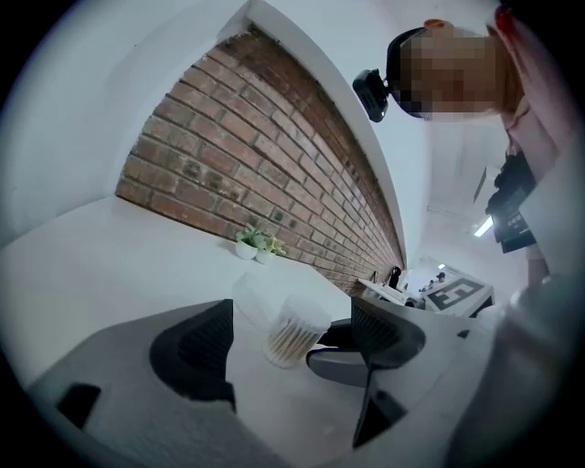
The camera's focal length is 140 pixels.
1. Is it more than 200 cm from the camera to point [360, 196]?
no
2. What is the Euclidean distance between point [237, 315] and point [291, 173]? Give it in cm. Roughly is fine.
47 cm
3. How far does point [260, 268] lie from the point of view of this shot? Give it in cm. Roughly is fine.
37 cm
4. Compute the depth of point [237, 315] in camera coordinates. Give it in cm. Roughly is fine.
17 cm
